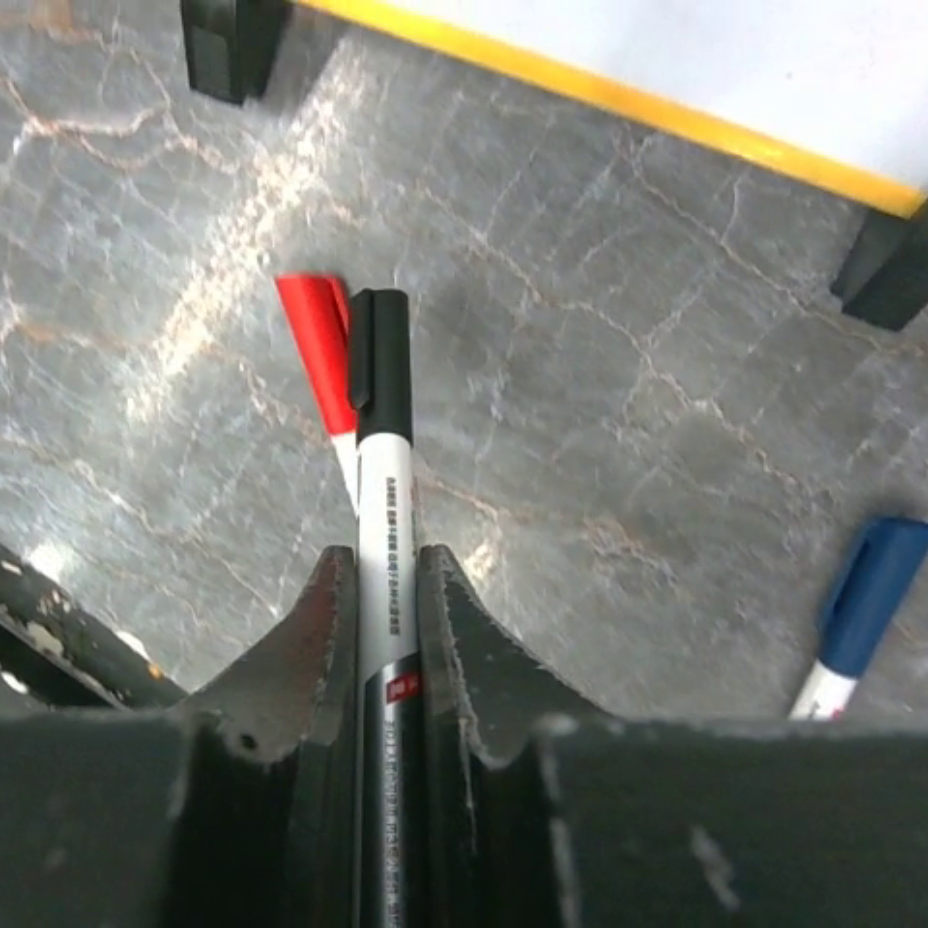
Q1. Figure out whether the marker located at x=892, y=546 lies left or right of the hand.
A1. right

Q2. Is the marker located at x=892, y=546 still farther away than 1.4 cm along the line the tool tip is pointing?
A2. yes

